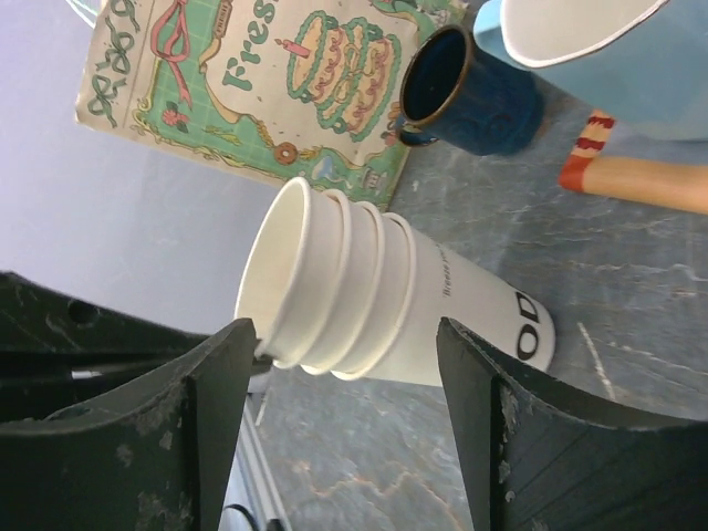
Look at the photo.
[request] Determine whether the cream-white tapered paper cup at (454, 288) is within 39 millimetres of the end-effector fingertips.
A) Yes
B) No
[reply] B
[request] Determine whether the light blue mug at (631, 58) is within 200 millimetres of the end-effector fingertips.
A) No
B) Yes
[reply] B
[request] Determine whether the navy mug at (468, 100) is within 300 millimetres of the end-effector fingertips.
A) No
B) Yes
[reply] B
